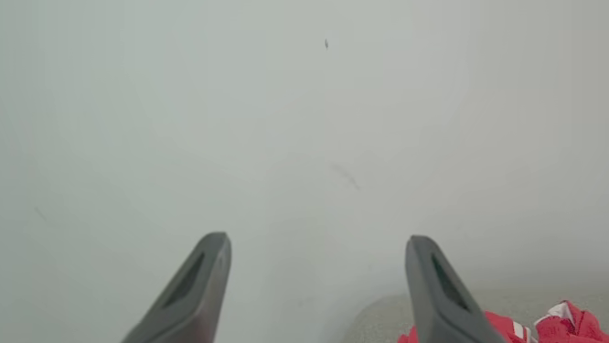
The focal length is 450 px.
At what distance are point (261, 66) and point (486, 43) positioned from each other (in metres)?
0.255

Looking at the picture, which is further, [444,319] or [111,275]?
[111,275]

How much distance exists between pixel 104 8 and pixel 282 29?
0.196 meters

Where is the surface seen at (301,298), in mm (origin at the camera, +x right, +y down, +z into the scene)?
(-8, 199, 682)

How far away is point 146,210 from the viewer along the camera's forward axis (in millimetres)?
628

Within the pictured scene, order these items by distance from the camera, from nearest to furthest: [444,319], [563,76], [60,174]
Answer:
[444,319], [563,76], [60,174]

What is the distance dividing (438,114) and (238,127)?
9.66 inches

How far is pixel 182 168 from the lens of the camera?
0.596m

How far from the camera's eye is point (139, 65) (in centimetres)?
54.1

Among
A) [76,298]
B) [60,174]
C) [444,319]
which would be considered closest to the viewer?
[444,319]

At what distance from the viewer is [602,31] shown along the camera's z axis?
0.487m

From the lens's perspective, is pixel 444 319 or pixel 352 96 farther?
pixel 352 96

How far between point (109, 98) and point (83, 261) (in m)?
0.269

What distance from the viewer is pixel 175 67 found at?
53.9 cm

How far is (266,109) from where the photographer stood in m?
0.553

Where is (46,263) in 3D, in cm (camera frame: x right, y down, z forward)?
(-39.8, 14.2, 68.1)

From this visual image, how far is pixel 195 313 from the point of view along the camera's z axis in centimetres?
8.4

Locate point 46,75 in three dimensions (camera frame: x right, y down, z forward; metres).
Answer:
(-0.310, -0.114, 0.553)

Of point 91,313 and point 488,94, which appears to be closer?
point 488,94

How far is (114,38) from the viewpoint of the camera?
53.0cm

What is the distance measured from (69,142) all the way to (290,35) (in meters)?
0.319

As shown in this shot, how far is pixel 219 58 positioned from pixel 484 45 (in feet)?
0.980

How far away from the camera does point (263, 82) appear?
0.539 meters
